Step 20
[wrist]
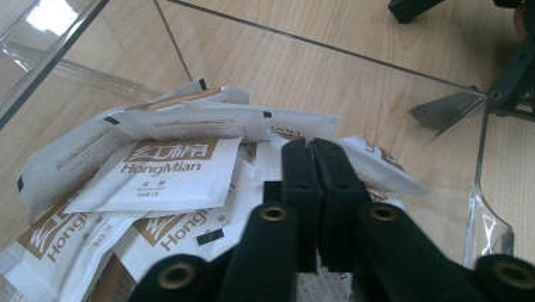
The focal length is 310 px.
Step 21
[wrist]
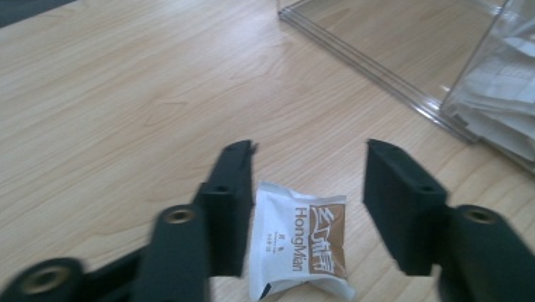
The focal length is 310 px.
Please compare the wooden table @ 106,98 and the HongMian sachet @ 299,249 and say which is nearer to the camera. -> The HongMian sachet
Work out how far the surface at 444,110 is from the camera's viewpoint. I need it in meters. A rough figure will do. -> 0.19 metres
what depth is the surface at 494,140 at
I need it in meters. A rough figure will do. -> 0.17 metres
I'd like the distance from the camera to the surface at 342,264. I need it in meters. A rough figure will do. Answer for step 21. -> 0.15 metres
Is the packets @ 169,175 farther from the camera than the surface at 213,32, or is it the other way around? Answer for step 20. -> The surface at 213,32
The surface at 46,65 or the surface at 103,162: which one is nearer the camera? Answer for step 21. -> The surface at 103,162
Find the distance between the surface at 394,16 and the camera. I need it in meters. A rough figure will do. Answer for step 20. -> 0.23 metres
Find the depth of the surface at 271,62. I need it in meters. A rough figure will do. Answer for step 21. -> 0.23 metres
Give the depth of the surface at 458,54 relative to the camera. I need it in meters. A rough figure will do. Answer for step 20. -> 0.22 metres
